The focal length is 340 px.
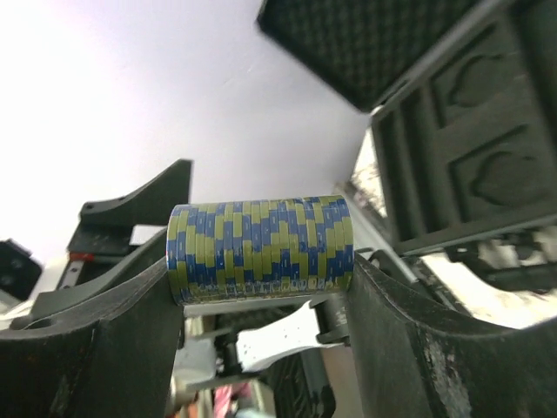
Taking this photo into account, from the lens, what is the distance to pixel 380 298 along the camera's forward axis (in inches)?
3.48

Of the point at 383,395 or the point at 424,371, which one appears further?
the point at 383,395

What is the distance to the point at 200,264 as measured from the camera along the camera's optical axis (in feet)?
0.38

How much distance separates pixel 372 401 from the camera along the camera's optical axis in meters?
0.10

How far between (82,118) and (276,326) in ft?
1.40

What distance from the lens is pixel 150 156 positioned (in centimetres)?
56.7

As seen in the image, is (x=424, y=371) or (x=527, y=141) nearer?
(x=424, y=371)

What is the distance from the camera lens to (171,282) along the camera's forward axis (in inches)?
4.53

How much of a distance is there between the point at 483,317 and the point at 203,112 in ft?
1.58

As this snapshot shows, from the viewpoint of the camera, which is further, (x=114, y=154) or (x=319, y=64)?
(x=114, y=154)

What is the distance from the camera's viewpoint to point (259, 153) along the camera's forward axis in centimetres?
61.5

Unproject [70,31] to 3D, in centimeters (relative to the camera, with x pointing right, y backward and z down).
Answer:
(-27.5, -44.0, -23.5)

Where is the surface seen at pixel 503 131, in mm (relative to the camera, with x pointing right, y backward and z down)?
(201, -306, -73)

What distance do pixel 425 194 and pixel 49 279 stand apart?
0.40 metres

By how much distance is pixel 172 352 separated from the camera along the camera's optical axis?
0.377ft

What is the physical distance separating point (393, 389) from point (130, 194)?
30.4 cm

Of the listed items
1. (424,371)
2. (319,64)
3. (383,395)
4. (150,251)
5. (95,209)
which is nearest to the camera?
(424,371)

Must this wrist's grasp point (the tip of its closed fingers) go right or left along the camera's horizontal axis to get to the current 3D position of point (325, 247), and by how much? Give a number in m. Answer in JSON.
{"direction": "right", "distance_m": 0.021}

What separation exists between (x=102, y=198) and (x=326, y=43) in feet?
1.47

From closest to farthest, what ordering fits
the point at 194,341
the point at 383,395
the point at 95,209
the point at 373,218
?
the point at 383,395 → the point at 95,209 → the point at 194,341 → the point at 373,218

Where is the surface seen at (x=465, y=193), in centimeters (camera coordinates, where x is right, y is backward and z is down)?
(19.4, -35.7, -1.9)

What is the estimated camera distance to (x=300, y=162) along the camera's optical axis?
64.9 centimetres

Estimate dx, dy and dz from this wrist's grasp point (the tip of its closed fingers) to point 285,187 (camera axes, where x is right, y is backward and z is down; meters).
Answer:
(0.015, -0.525, -0.066)

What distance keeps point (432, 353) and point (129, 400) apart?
7.1cm

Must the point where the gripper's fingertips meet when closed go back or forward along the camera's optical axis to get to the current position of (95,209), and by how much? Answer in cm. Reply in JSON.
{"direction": "forward", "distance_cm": 17.3}

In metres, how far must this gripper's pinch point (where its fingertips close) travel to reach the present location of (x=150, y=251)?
0.12

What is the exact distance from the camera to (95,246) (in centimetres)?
30.4
